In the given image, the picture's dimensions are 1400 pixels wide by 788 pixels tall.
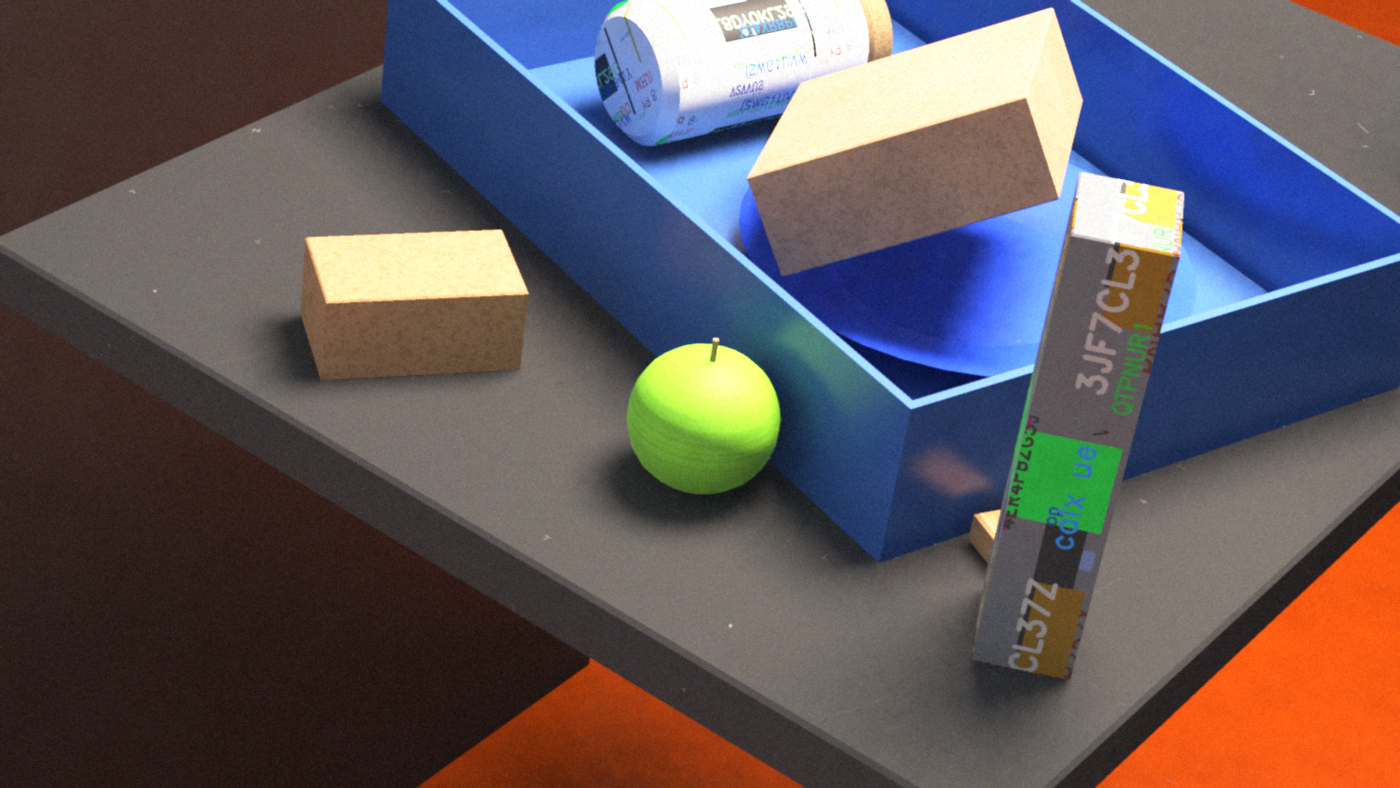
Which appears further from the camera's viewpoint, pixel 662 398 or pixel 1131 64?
pixel 1131 64

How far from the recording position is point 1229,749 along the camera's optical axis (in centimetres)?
227.4

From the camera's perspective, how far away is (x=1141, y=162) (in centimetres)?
142.4

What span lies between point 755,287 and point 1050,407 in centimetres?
17.9

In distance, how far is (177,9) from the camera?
1.533m

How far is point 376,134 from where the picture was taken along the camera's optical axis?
4.574 feet

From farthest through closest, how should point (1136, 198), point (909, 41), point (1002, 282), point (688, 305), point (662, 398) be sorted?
point (909, 41), point (1002, 282), point (688, 305), point (662, 398), point (1136, 198)

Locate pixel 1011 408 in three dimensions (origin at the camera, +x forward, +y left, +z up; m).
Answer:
(1.162, -0.123, -0.006)

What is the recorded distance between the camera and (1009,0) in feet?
4.845

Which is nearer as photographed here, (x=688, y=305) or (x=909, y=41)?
(x=688, y=305)

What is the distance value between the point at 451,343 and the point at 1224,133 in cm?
39.2

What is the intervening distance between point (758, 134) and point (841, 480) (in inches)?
12.17

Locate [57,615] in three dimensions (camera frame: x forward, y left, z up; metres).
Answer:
(1.679, 0.368, -0.127)

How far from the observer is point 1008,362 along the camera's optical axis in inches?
50.01

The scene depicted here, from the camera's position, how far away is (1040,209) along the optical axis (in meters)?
1.394

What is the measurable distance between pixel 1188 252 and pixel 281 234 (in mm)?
428

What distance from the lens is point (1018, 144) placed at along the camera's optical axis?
1212mm
